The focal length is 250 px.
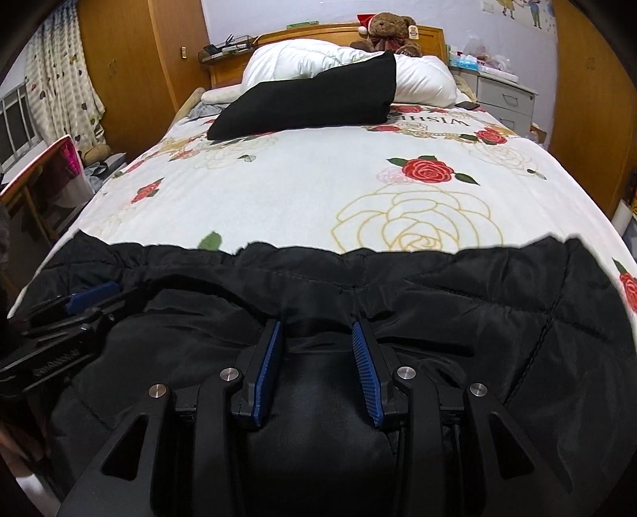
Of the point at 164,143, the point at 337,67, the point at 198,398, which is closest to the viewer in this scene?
the point at 198,398

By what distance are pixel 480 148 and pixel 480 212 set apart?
287mm

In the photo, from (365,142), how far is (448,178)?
0.653ft

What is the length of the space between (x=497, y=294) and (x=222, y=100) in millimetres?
1364

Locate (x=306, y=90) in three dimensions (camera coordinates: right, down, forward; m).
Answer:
(-0.027, -0.454, 0.510)

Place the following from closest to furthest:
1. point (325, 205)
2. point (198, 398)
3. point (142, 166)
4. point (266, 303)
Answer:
point (198, 398), point (266, 303), point (325, 205), point (142, 166)

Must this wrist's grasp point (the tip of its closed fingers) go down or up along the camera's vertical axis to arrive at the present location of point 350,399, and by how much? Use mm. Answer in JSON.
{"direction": "down", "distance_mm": 20}

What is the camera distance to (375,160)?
1.214ft

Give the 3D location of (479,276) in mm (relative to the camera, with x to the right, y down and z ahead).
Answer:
(106, 6, 135)

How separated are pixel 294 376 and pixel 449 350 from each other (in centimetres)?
8.1

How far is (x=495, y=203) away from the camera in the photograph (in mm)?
257

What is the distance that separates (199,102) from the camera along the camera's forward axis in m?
1.012

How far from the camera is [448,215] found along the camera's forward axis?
0.823 ft

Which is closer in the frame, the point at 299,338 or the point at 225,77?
the point at 299,338

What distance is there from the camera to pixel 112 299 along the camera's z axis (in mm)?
124

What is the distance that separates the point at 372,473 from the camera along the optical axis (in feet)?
0.221

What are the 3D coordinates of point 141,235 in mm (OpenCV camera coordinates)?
(-275, -49, 311)

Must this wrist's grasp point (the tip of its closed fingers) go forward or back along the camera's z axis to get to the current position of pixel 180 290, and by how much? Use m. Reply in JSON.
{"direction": "forward", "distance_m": 0.021}

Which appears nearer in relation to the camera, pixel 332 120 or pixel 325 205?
pixel 325 205

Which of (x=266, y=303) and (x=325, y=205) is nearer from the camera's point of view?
(x=266, y=303)

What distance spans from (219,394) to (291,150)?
18.20 inches

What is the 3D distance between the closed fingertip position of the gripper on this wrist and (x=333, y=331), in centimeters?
0.8

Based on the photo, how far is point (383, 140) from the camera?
441 millimetres

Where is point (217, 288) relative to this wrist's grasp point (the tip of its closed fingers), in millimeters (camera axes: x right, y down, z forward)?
(-64, -23, 17)

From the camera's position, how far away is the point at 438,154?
37.3 cm

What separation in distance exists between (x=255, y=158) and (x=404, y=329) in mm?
436

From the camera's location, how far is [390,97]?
496 millimetres
